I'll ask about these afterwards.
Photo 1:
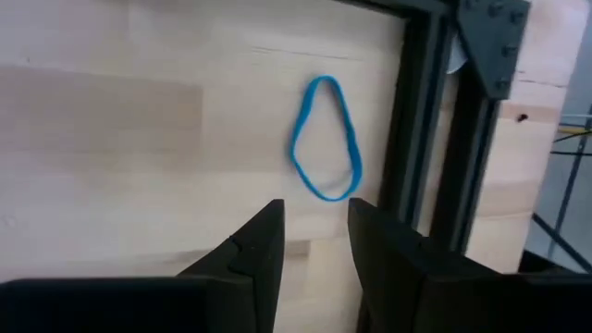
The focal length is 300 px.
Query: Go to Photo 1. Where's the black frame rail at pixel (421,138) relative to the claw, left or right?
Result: Right.
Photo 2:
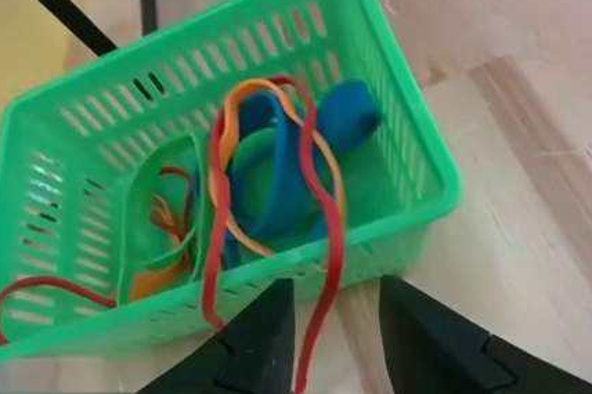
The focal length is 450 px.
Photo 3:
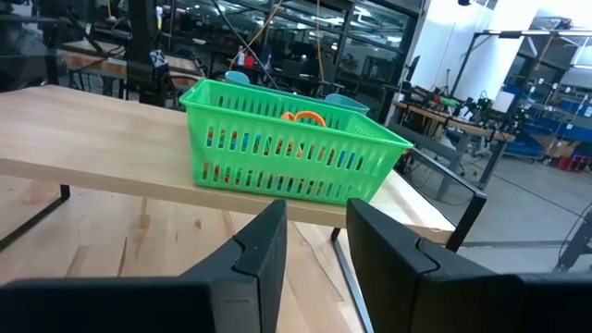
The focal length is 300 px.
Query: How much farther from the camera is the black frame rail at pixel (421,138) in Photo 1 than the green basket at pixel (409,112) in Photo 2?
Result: 6.8 centimeters.
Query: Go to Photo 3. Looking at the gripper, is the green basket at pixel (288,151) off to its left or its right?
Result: Left.
